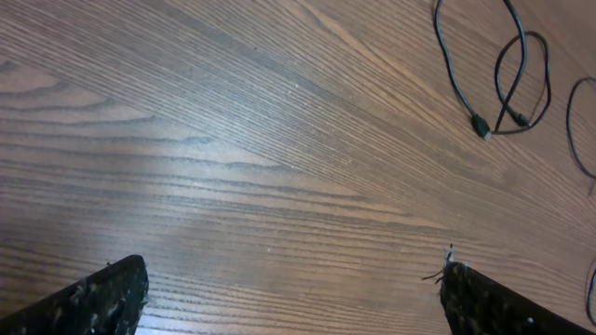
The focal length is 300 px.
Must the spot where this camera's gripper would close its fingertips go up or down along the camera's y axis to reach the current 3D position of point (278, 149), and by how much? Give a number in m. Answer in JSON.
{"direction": "up", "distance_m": 0.052}

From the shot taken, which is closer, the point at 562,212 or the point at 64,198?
the point at 64,198

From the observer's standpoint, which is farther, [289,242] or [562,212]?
[562,212]

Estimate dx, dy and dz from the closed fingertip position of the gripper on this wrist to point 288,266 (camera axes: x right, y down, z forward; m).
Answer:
(-0.010, 0.064, 0.204)

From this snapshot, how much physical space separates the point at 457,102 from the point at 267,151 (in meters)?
0.279

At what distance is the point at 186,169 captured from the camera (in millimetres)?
257

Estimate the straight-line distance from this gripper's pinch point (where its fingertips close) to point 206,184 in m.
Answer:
0.188

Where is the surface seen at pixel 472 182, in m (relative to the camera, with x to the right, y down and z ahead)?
(0.242, 0.021, 0.420)

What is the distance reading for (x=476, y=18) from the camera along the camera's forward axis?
0.419m

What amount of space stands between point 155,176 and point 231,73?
11.1 cm

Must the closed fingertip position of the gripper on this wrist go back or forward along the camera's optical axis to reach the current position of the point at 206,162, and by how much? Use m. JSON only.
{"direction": "forward", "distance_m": 0.169}

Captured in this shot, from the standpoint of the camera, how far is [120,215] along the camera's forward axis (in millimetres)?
236

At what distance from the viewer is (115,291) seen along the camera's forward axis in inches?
3.09

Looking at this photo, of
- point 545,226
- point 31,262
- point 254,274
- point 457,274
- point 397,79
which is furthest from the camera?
point 545,226

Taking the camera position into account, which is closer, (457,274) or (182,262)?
(457,274)

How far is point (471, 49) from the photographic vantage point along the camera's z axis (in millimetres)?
416

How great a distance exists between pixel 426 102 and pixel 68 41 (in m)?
0.365

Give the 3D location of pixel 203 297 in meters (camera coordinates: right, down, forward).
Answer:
(-0.084, 0.114, 0.265)

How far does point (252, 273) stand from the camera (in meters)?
0.284

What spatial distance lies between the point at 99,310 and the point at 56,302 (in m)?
0.013

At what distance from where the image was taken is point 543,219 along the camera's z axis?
0.501 meters

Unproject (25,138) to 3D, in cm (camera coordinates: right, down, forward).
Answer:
(-19.2, -2.1, 21.0)

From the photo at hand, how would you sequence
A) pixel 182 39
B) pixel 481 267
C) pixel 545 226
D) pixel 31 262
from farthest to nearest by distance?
pixel 545 226 → pixel 481 267 → pixel 182 39 → pixel 31 262

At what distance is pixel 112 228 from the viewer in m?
0.234

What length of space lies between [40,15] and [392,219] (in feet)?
1.209

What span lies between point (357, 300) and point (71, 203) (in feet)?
0.942

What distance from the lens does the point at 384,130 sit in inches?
13.76
